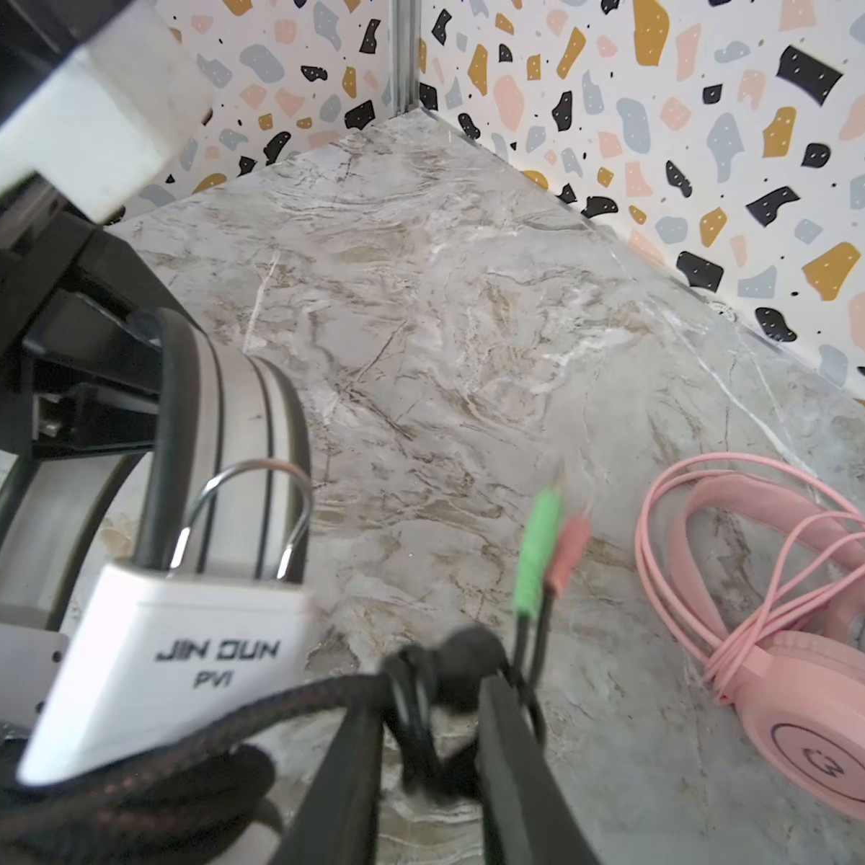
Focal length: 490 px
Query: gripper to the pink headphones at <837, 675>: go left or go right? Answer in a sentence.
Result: Horizontally, the pink headphones at <837, 675> is offset from the gripper to the right.
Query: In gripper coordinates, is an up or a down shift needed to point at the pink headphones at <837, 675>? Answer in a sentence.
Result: To aim directly at the pink headphones at <837, 675>, the end effector must shift, in its own frame, down.
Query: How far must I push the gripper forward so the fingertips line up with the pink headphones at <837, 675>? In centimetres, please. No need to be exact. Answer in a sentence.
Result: Along the gripper's pointing direction, the pink headphones at <837, 675> lies ahead of the fingertips by 11 centimetres.
